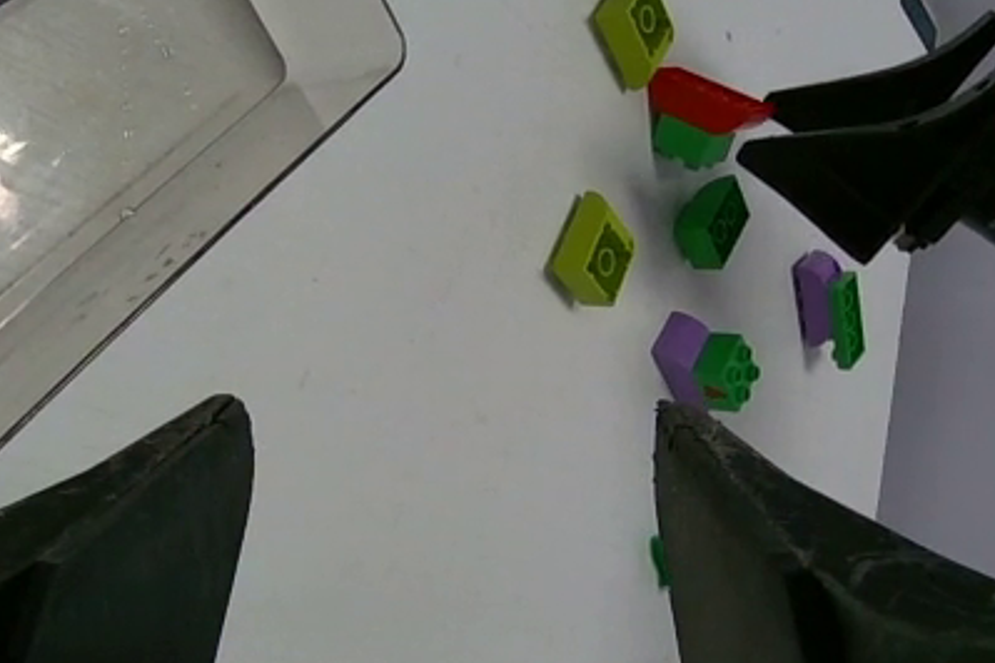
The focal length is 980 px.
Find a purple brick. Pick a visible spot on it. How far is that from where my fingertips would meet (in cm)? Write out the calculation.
Where the fingertips would meet: at (449, 421), depth ≈ 14.9 cm
Purple brick: at (816, 270), depth ≈ 68.1 cm
Ahead = object depth - fingertip depth = 68.1 - 14.9 = 53.2 cm
Right of the fingertips ≈ 23.6 cm
Down from the fingertips ≈ -4.5 cm
Total distance = sqrt(ahead^2 + right^2 + down^2) = sqrt(53.2^2 + 23.6^2 + (-4.5)^2) = 58.4 cm
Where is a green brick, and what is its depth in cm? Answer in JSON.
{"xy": [634, 28], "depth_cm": 48.1}
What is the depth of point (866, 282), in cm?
80.1
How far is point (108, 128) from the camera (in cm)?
30.0
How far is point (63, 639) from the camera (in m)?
0.08
